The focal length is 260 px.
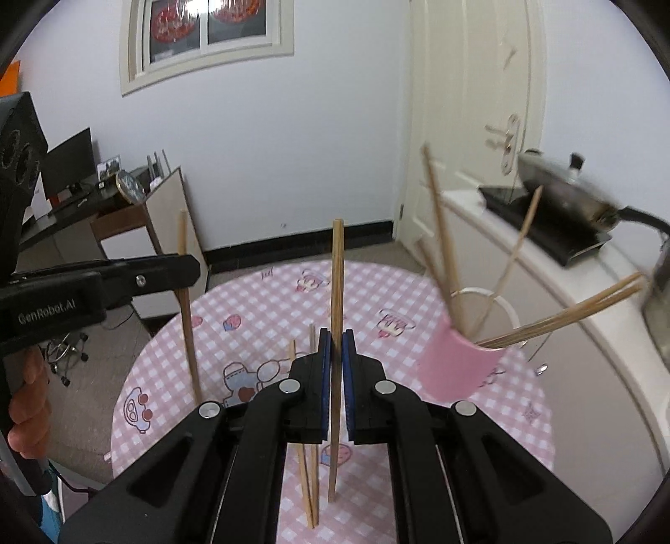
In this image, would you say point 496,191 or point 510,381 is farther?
point 496,191

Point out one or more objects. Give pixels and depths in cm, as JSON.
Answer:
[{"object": "pink checked round table", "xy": [260, 310], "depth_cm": 37.2}, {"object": "pink cylindrical holder", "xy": [459, 368], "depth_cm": 21.0}]

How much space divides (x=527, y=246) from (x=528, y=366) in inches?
9.40

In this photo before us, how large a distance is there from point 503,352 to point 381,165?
161.7 centimetres

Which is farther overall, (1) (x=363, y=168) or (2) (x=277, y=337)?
(1) (x=363, y=168)

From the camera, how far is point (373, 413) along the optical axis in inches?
2.81

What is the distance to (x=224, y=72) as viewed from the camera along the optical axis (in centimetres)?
100.6

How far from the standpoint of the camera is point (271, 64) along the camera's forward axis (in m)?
1.050

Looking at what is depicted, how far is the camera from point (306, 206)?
1647 millimetres

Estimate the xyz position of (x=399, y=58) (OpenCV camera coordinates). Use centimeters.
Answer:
(40.6, -132.4, 114.9)

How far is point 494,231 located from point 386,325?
11.85 inches

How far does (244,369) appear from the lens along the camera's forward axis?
0.958 feet

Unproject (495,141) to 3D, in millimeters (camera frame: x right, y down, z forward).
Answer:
(664, -539, 810)

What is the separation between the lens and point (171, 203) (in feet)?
3.451

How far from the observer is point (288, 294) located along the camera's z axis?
0.400 meters

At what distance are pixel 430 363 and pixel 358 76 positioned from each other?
5.140 ft

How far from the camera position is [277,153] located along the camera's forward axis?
1388 mm

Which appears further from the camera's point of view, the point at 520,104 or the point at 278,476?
the point at 520,104
